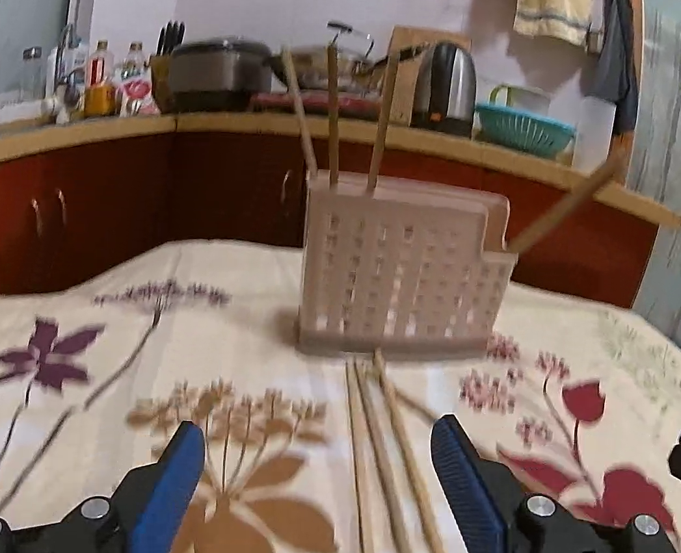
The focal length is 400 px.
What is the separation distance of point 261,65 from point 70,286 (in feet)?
2.562

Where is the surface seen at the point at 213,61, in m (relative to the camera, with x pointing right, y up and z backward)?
(-0.327, 0.593, -0.929)

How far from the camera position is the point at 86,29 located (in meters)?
1.005

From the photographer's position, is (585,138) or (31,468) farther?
(585,138)

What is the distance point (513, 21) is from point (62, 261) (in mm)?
1386

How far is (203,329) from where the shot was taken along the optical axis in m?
0.352

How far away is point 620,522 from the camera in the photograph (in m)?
0.186

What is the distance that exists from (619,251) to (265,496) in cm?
75.4

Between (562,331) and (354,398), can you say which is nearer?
(354,398)

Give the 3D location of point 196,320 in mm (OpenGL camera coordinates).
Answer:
(-138, -41, -366)

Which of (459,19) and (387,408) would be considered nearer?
(387,408)

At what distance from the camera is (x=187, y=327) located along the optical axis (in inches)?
13.89

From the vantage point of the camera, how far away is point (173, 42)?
1.067 metres

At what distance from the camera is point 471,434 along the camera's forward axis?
0.879ft

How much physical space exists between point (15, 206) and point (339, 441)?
0.672m

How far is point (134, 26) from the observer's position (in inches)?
46.44

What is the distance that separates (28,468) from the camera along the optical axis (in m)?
0.173

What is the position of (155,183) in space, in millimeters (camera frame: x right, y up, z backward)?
(-437, 234, -868)

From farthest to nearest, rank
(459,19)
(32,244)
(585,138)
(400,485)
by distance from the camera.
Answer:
(459,19) > (585,138) > (32,244) > (400,485)

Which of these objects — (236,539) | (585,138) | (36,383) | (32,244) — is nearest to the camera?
(236,539)

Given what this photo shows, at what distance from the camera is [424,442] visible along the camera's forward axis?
25.6 cm

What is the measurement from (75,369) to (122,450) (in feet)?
0.353

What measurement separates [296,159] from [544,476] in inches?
28.94
